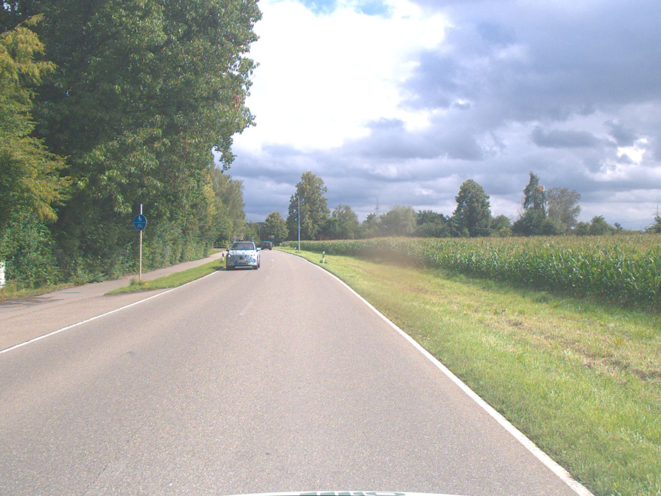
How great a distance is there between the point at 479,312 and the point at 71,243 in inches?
770

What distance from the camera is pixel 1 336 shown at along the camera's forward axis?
11657 millimetres

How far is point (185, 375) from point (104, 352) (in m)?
2.39

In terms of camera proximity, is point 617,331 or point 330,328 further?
point 617,331

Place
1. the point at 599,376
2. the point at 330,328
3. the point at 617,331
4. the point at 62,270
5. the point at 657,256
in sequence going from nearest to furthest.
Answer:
the point at 599,376, the point at 330,328, the point at 617,331, the point at 657,256, the point at 62,270

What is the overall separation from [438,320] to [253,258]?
1085 inches

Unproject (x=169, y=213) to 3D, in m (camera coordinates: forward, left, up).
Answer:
(48.14, 11.69, 2.37)

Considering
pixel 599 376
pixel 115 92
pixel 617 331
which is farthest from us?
pixel 115 92

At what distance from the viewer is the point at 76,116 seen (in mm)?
26731

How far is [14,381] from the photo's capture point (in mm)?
7539

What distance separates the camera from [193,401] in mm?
6510

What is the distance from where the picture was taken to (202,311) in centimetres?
1515

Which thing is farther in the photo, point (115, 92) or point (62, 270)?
point (62, 270)

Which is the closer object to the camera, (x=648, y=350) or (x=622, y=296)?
(x=648, y=350)

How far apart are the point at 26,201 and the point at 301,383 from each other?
17.3 meters

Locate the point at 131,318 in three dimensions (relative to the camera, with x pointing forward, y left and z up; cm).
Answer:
(1413, 422, -143)

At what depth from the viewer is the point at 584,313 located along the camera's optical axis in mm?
16956

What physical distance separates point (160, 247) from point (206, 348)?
3924 cm

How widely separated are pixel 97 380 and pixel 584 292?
17.1 m

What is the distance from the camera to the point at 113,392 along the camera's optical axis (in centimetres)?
678

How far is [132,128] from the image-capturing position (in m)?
29.6

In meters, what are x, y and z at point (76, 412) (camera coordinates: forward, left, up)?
(5.82, 2.23, -1.37)

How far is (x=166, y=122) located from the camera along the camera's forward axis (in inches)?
1154
